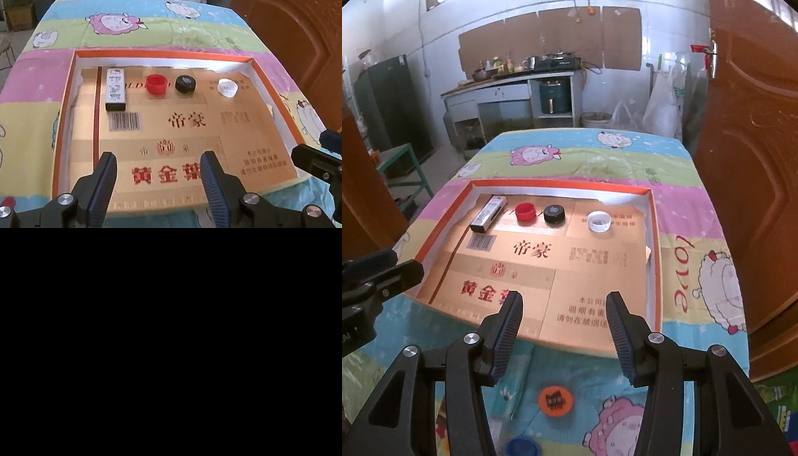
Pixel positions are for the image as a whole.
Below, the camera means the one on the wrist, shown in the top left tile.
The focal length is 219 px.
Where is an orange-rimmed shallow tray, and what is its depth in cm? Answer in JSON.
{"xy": [68, 98], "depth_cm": 25.3}
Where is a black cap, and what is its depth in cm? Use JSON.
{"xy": [185, 84], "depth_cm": 30.8}
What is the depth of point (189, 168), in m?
0.23
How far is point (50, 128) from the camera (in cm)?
24.0
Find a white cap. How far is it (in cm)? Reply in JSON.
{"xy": [227, 87], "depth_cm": 31.6}
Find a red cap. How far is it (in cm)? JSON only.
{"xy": [157, 84], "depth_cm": 30.4}
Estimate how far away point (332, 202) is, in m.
0.21
